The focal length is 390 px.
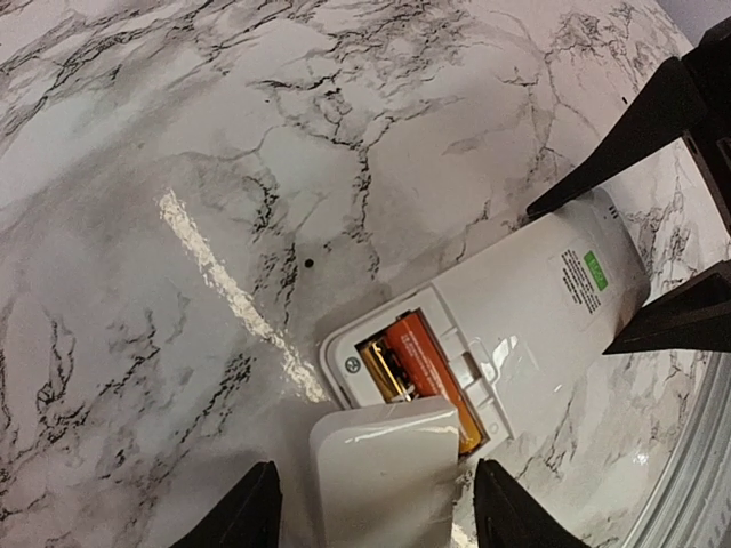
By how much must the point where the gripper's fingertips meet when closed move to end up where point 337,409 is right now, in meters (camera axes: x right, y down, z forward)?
(-0.011, -0.016, 0.014)

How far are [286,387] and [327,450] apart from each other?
2.8 cm

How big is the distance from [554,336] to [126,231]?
0.137 metres

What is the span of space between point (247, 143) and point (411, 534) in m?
0.128

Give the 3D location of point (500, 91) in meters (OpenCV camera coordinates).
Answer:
(0.060, -0.089, 0.159)

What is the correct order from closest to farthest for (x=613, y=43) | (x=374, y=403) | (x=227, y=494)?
(x=227, y=494) < (x=374, y=403) < (x=613, y=43)

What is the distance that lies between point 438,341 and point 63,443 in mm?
114

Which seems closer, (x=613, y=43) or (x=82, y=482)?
(x=82, y=482)

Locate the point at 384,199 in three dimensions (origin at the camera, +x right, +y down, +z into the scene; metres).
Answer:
(0.004, -0.028, 0.127)

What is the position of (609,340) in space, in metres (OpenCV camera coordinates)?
(0.087, 0.021, 0.123)

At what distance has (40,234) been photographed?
0.090m

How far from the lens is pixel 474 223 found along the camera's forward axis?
5.34 inches

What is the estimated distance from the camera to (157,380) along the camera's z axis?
9.4 centimetres

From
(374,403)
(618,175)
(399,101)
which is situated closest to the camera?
(374,403)

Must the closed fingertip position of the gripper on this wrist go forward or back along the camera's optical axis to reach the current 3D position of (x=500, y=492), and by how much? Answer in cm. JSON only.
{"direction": "back", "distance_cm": 2.0}

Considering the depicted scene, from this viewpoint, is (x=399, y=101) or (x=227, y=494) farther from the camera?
(x=399, y=101)

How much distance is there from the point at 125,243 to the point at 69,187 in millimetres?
31

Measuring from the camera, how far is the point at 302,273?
0.113 metres

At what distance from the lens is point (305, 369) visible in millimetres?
107

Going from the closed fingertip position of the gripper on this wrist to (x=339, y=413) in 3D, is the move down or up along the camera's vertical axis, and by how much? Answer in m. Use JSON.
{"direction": "up", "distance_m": 0.021}

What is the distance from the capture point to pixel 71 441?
0.266 feet

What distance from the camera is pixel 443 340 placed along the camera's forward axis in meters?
0.104

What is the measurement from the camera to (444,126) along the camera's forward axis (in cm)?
14.3

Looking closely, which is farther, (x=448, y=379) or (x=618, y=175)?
(x=618, y=175)

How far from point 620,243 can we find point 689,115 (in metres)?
0.067

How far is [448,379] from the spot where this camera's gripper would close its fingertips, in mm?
34

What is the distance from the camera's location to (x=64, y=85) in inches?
3.95
